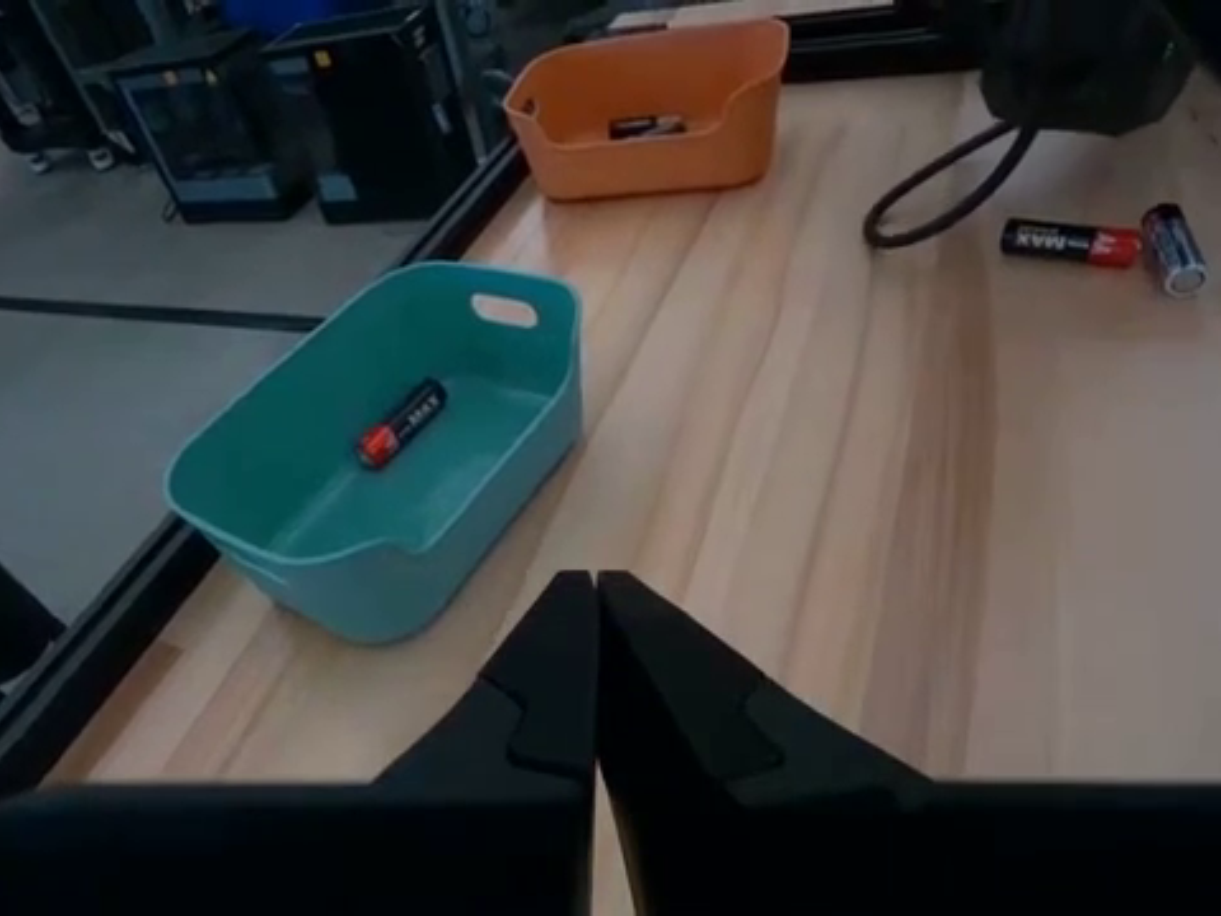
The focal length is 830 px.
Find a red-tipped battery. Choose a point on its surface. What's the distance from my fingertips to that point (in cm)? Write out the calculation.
Where the fingertips would meet: at (588, 609), depth ≈ 11.0 cm
Red-tipped battery: at (385, 441), depth ≈ 34.9 cm
Forward = object depth - fingertip depth = 34.9 - 11.0 = 23.9 cm
Right of the fingertips ≈ -6.3 cm
Down from the fingertips ≈ -2.9 cm
Straight-line distance = √(forward² + right² + down²) = √(23.9² + (-6.3)² + (-2.9)²) = 24.9 cm
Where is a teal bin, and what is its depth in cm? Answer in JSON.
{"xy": [344, 558], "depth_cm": 24.1}
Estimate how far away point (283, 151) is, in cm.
264.9
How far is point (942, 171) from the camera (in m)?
0.42
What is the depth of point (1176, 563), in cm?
23.9
